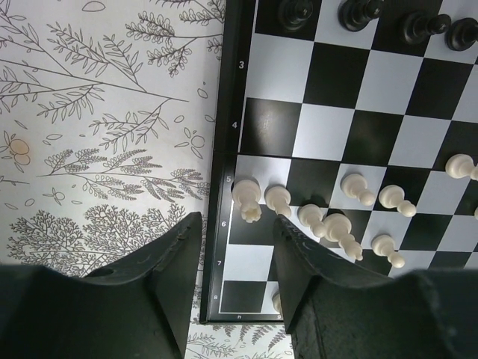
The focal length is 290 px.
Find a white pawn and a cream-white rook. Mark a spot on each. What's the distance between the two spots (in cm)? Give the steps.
White pawn: pixel (382, 243), depth ≈ 20.2 cm
Cream-white rook: pixel (246, 191), depth ≈ 17.7 cm
Gap across the image ≈ 10.2 cm
Depth gap = 20.2 − 17.7 = 2.5 cm
Distance = √(gap across the image² + depth gap²) = √(10.2² + 2.5²) = 10.5 cm
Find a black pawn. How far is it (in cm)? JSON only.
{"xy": [461, 35], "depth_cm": 15.2}
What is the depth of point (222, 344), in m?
0.261
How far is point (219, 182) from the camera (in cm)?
17.8
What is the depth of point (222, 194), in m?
0.181
